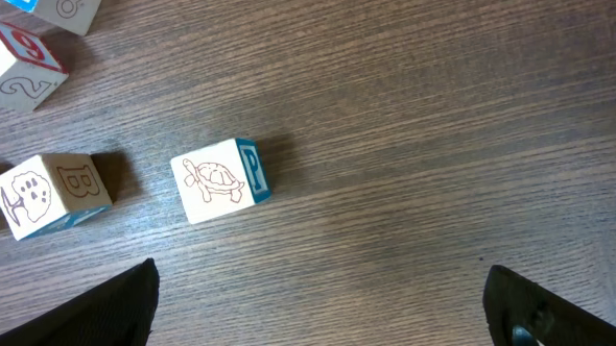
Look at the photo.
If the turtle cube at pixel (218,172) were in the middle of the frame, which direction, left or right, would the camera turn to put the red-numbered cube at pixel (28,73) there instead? left
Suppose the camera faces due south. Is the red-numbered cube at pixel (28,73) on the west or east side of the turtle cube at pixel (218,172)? east
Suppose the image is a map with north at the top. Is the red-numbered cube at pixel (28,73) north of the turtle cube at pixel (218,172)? yes
